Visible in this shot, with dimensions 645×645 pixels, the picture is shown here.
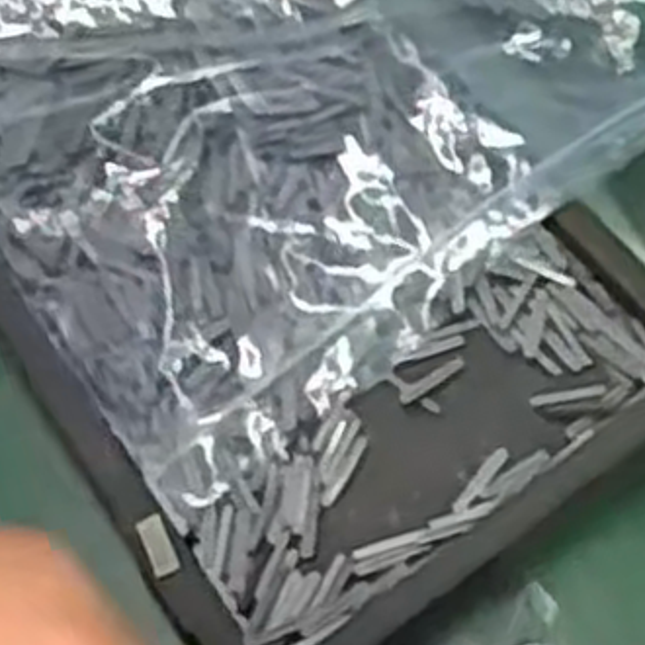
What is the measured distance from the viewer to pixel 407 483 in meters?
0.390

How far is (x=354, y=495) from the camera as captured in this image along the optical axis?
39.1cm

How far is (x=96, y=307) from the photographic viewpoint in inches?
16.56

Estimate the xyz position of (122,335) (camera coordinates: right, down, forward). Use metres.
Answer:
(-0.056, 0.003, 0.415)

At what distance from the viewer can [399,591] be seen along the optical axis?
0.370 metres

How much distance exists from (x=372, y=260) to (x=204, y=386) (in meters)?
0.059

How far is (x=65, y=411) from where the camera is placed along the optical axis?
0.418 metres

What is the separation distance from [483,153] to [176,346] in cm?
10.6

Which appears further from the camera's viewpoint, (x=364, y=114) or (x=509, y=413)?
(x=364, y=114)

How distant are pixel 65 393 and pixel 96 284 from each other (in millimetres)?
32

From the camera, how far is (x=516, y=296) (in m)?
0.411

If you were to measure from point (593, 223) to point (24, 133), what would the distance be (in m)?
0.171

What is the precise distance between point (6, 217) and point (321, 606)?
0.150 meters

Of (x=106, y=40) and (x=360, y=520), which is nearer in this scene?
(x=360, y=520)

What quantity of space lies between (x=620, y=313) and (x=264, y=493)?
0.109 m

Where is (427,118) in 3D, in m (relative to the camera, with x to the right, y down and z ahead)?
(0.032, -0.062, 0.439)

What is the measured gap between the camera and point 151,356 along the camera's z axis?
0.409 m

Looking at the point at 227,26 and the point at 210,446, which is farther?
the point at 227,26

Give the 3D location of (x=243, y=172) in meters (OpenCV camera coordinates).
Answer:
(-0.023, -0.044, 0.430)

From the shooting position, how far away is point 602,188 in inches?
16.57

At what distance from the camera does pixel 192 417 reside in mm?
402
